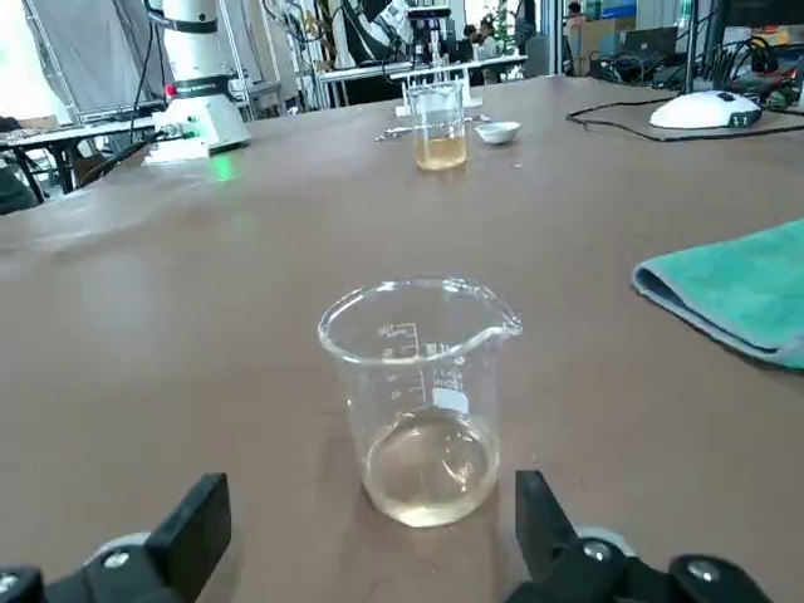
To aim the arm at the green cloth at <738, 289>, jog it 7.4in right and 2.0in up.
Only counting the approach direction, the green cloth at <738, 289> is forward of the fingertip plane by 4.4in.
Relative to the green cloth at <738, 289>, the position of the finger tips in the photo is lower.
